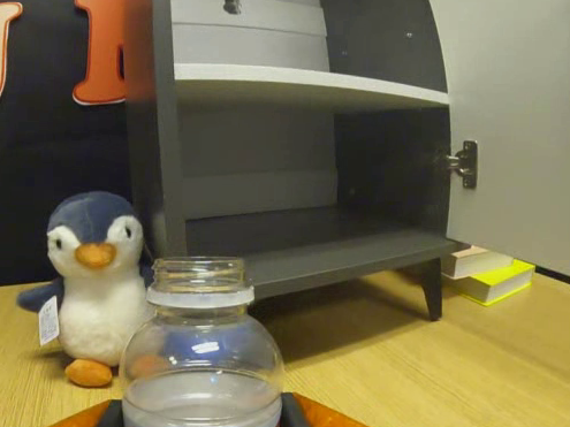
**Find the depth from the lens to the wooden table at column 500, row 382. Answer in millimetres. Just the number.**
320

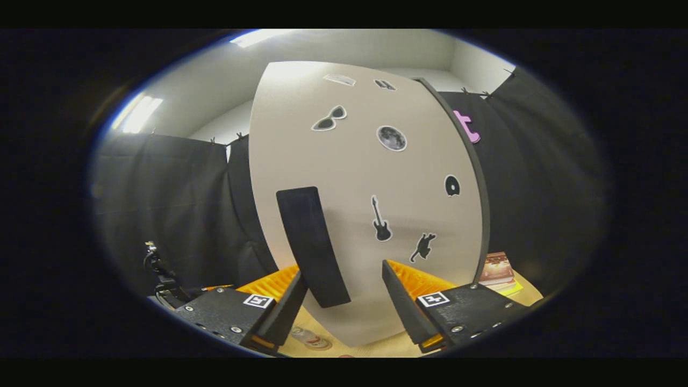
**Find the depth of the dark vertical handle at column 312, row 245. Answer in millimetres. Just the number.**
118

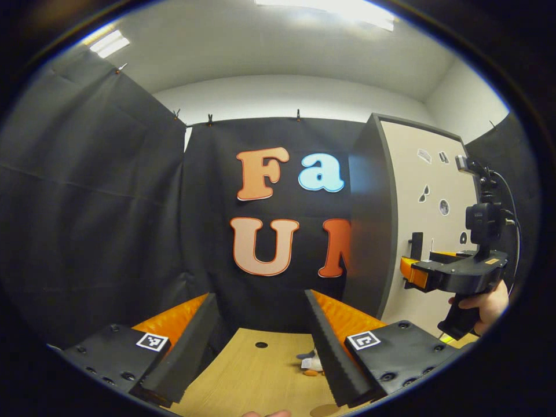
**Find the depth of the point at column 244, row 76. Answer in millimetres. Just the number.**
1695

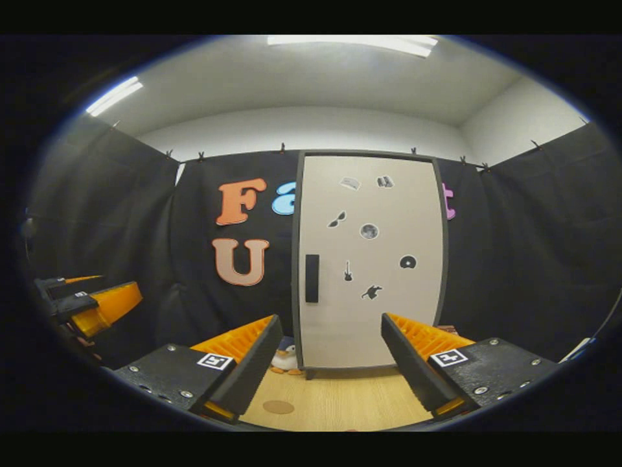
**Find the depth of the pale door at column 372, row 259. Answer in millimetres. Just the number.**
472

